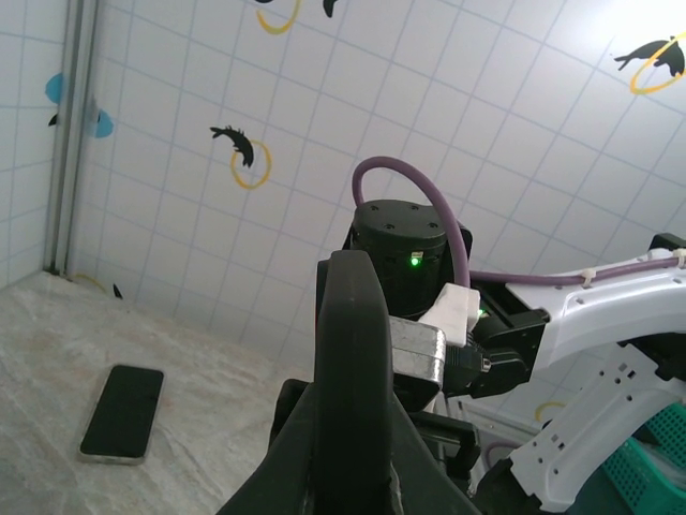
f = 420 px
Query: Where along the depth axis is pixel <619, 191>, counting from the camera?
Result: 66.9 cm from the camera.
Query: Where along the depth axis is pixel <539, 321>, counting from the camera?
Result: 28.8 cm from the camera.
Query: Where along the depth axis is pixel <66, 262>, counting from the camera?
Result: 76.8 cm from the camera.
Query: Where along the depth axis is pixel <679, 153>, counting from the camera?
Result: 64.4 cm from the camera.
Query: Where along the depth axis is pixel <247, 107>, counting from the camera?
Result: 66.0 cm from the camera.
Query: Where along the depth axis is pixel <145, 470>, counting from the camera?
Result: 47.9 cm from the camera.
